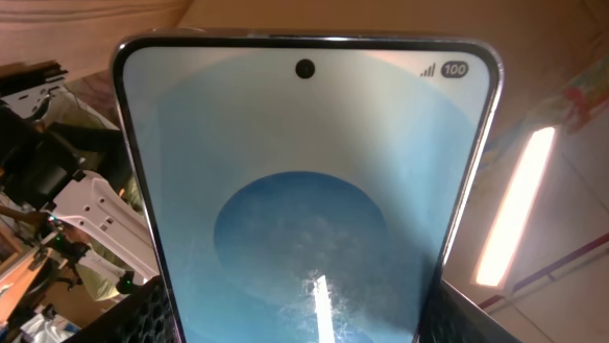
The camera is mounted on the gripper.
Tell me the distance from the viewpoint to the spot at pixel [607, 329]. A rough figure will do. The camera is 1.9 m from the spot at pixel [607, 329].
What distance separates the spot at pixel [607, 87] from the camera? A rough figure will do. 2.1 m.
Would the spot at pixel [343, 274] be more than 0.1 m from the camera in this shot? No.
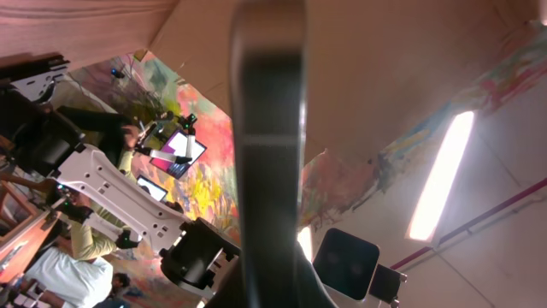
Tell me the distance from the viewpoint to the spot at pixel [499, 131]. A rough figure will do. The camera is 2.1 m from the spot at pixel [499, 131].
What distance separates the spot at pixel [526, 97] from the camera? A rough figure will do. 2.1 m.
Would the spot at pixel [431, 144] be more than 1 m from the camera in this shot? Yes.
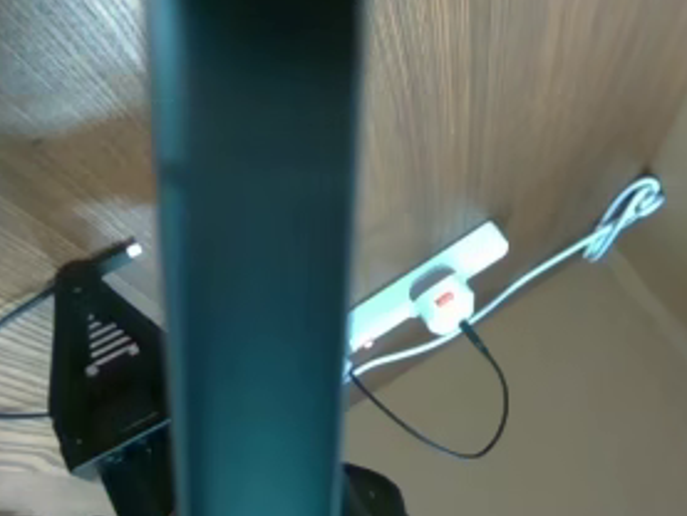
Tell me the distance from the viewpoint to the spot at pixel [1, 383]. A rough figure will do. The camera is 0.5 m from the spot at pixel [1, 383].
What distance separates the spot at pixel [43, 169] from the camera? A rough figure will do. 0.3 m.
Would the spot at pixel [365, 378] be more than 2.4 m from the camera in this shot? No.
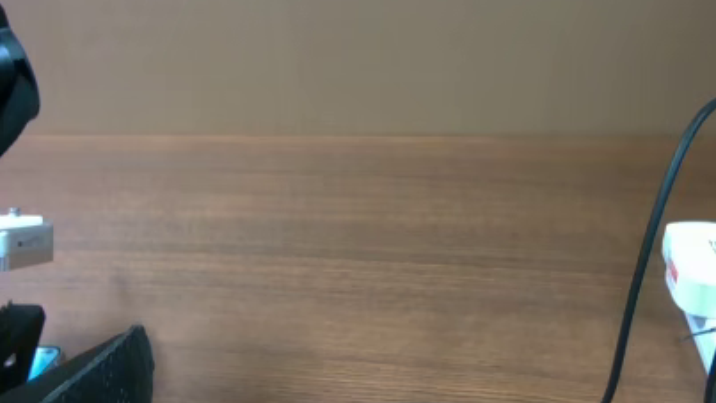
Tell me the distance from the viewpoint to the spot at pixel [411, 249]. A rough figure will do. The camera is 0.5 m from the spot at pixel [411, 249].
What distance separates the spot at pixel [375, 359] from the camera? A rough figure will do. 0.4 m.
Would the spot at pixel [587, 213] be more than 0.7 m from the camera in this shot? No.
